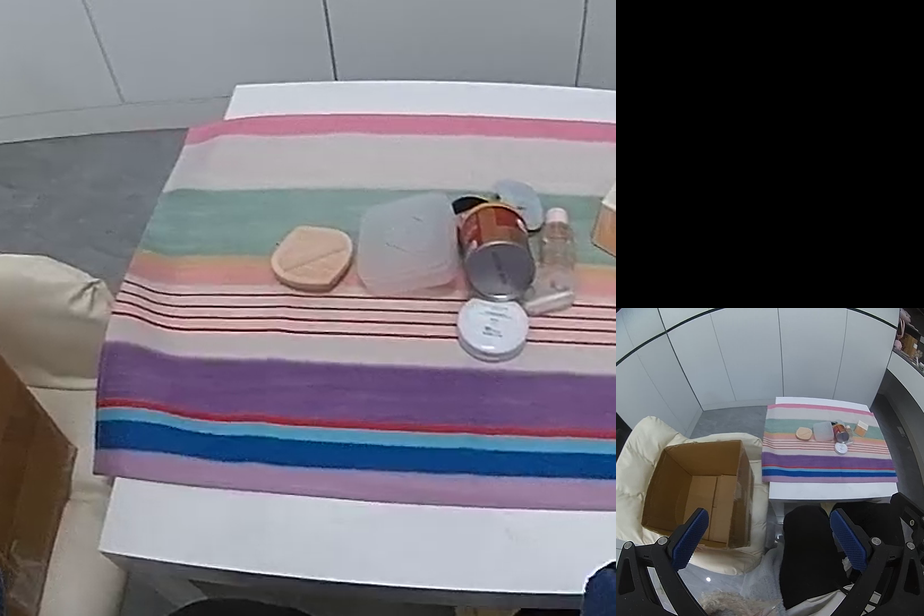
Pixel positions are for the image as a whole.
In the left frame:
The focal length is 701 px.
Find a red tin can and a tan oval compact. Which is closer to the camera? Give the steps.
Red tin can: pixel (496, 253), depth ≈ 50.2 cm
Tan oval compact: pixel (312, 259), depth ≈ 57.7 cm
Compare the depths: 50.2 < 57.7
Closer to the camera: red tin can
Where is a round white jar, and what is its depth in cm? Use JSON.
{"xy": [493, 330], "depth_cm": 51.6}
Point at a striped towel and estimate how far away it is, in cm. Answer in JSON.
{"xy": [456, 429], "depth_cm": 49.2}
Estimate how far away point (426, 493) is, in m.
0.47
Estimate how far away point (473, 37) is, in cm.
112.0
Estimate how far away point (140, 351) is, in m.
0.56
